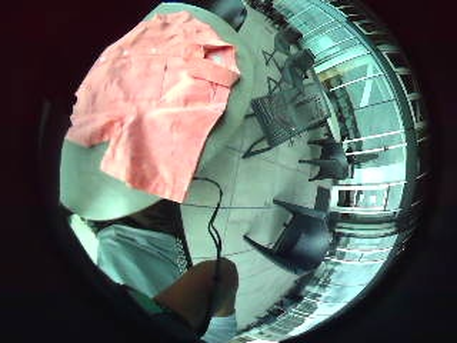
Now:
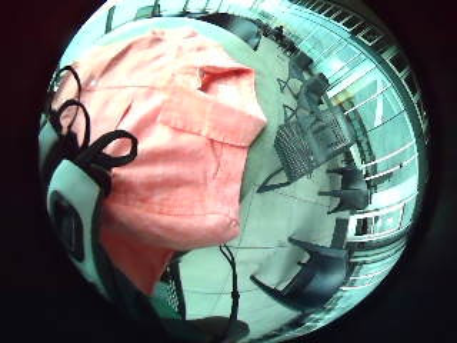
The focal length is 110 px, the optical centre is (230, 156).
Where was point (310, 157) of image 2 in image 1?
[292, 128]
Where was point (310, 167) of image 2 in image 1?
[289, 135]
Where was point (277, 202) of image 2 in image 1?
[261, 167]
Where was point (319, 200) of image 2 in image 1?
[300, 167]
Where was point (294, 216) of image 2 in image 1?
[277, 180]
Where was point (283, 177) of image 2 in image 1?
[265, 144]
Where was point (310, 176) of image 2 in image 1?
[292, 145]
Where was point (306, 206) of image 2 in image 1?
[288, 172]
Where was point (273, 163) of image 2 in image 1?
[256, 132]
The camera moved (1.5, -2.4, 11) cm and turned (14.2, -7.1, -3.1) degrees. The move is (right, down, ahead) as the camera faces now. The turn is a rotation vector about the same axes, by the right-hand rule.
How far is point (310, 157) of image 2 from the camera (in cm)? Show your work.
Same point in image 1: (292, 128)
Lens distortion: too large to triangulate
Estimated depth ≈ 72.6 cm
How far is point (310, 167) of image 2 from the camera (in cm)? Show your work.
Same point in image 1: (289, 135)
Lens distortion: too large to triangulate
Estimated depth ≈ 71.4 cm
